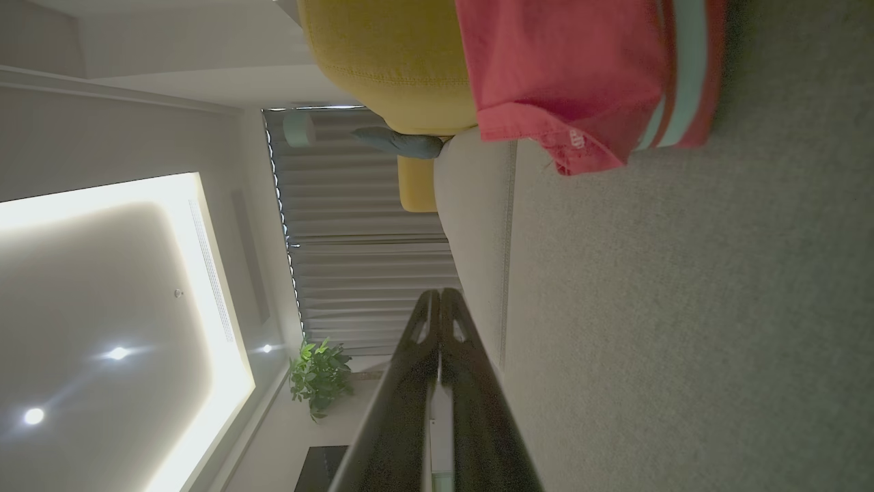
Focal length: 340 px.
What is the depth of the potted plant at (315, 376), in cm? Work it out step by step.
Real size ≈ 74.1 cm
Edge pixels: (292, 396), (343, 354)
Size in pixels = sqrt((343 - 292)^2 + (396 - 354)^2) = 66 px
Distance = focal length * real size / size in pixels = 340 * 74.1 / 66 = 381.7 cm
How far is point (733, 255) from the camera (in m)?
0.124
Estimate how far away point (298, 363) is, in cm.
370.8
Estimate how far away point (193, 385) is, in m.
2.688
